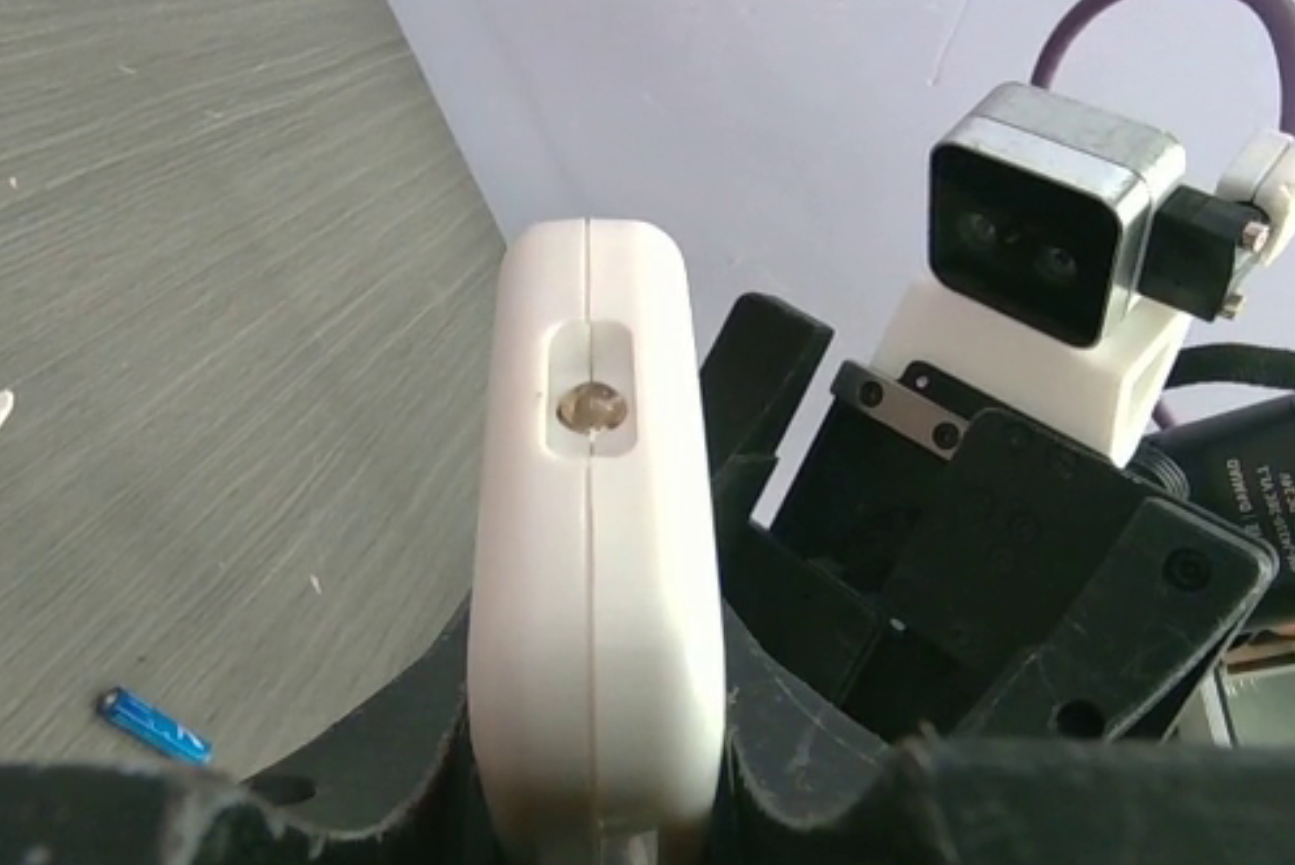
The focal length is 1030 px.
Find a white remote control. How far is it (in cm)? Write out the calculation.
Position in the image: (596, 604)
Edge pixels: (468, 654), (721, 654)
Apparent size = 721 - 468 = 253 px
Physical size ≈ 1.6 cm
Distance from the camera = focal length × physical size / apparent size = 1030 × 1.6 / 253 = 6.5 cm
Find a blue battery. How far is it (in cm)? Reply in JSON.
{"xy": [126, 709], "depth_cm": 33.5}
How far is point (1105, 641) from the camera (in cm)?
17.5
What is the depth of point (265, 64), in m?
0.521
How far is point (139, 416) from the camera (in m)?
0.384
